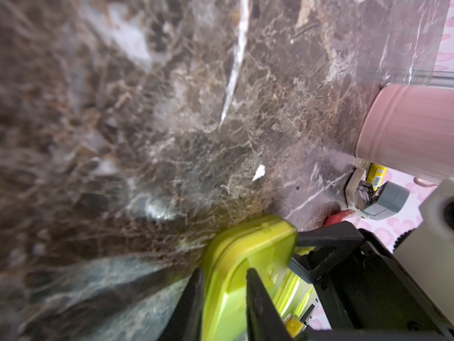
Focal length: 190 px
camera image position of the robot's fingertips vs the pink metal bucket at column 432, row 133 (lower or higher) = lower
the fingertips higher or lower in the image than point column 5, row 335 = higher
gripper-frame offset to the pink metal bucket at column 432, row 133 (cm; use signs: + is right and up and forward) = (20.0, 3.5, 11.6)
